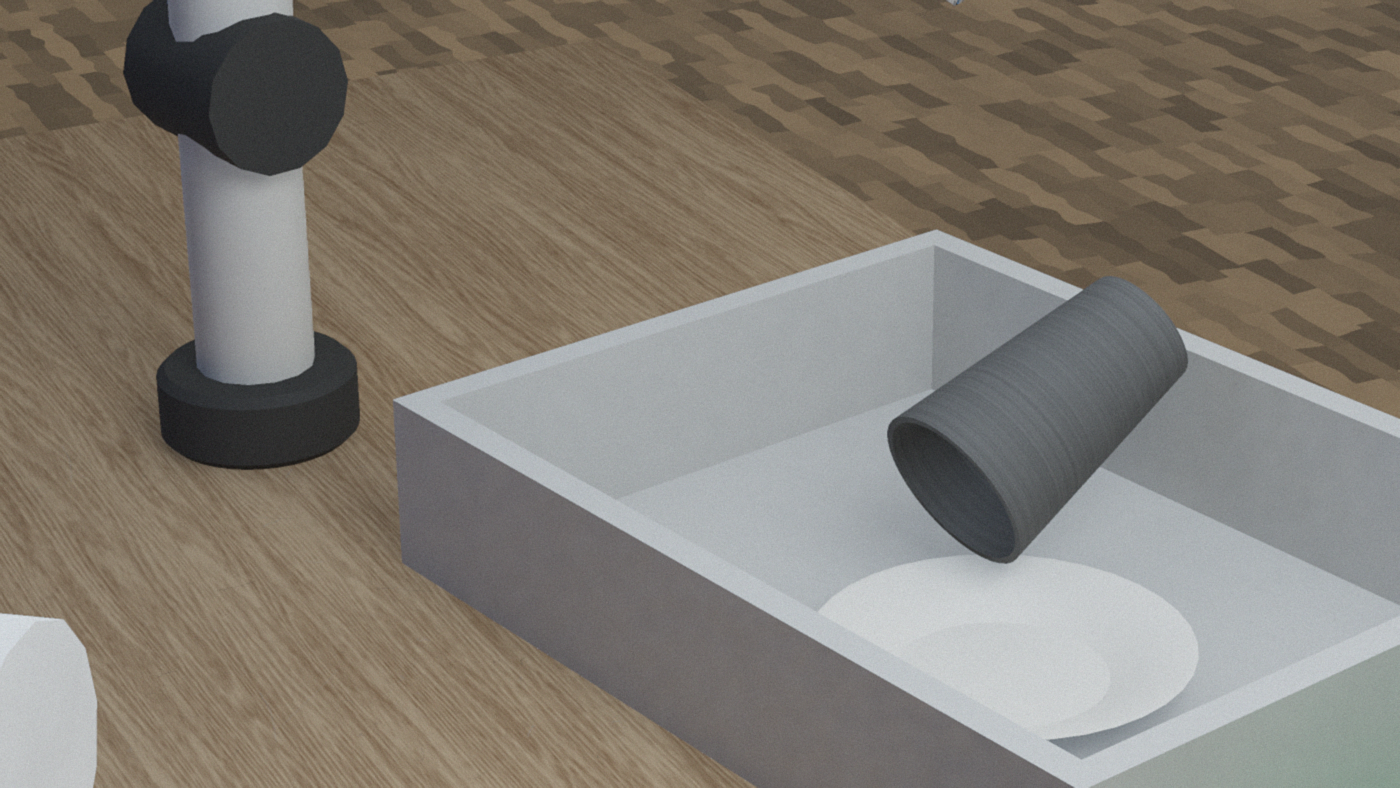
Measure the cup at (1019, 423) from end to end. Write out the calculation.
Actual size ≈ 12.6 cm
Endpoints: (929, 514), (1148, 295)
Size in the image = √((1148 − 929)² + (514 − 295)²) = 310 px
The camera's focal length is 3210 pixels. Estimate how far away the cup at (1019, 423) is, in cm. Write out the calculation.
Depth = focal length × actual size / size in the image = 3210 × 12.6 / 310 = 130.5 cm
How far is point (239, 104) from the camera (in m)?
1.364
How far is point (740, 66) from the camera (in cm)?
447.9
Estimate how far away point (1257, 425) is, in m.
1.334
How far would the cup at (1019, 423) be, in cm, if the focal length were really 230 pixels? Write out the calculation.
Depth = focal length × actual size / size in the image = 230 × 12.6 / 310 = 9.3 cm
